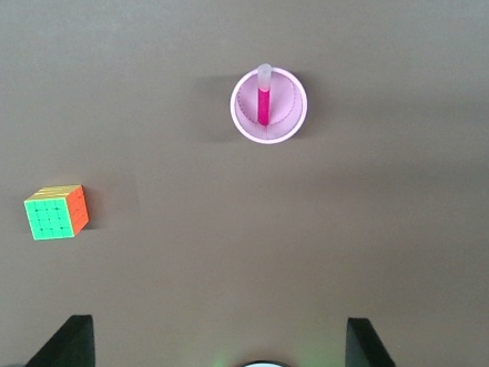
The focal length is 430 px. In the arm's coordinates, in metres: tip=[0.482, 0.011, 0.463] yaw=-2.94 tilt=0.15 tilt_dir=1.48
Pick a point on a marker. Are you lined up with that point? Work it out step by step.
Marker: pixel (263, 103)
Spot straight below the gripper: (253, 150)
Offset right in the image ~ 0.015 m
Offset up in the image ~ 0.068 m
Image right, in the arm's axes = (cos(yaw), sin(yaw)) = (cos(-2.94), sin(-2.94)) = (-0.980, -0.200)
Image up, in the arm's axes = (-sin(yaw), cos(yaw)) = (0.200, -0.980)
Move = offset right * image right + offset up * image up = 0.015 * (-0.980, -0.200) + 0.068 * (0.200, -0.980) = (-0.001, -0.070) m
Goal = tip + move = (0.482, 0.011) + (-0.001, -0.070) = (0.481, -0.059) m
Distance to move = sqrt((-0.001)**2 + (-0.070)**2) = 0.070 m
Lined up (within 0.02 m)? 0.070 >= 0.02, so no
